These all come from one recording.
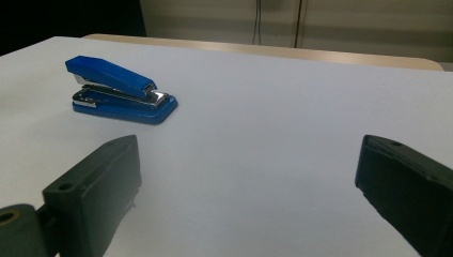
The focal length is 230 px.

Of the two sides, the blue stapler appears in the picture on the left.
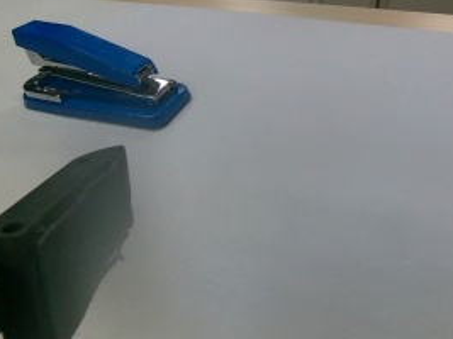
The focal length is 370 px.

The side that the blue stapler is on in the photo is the left.
